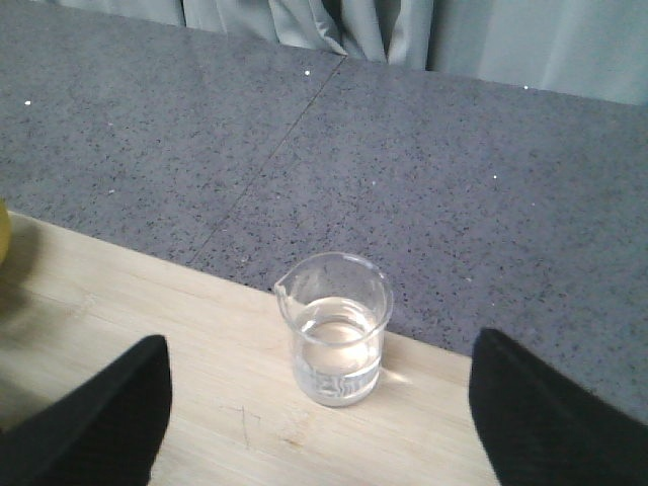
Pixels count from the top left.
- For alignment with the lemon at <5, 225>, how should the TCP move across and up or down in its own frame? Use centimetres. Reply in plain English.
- You'd move 18.5 cm to the left and 2.7 cm down.
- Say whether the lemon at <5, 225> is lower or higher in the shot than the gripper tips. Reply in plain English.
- In the shot, the lemon at <5, 225> appears higher than the gripper tips.
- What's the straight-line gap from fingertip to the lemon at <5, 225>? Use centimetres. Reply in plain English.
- Around 25.8 cm, I'd say.
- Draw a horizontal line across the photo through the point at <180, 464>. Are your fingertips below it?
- No.
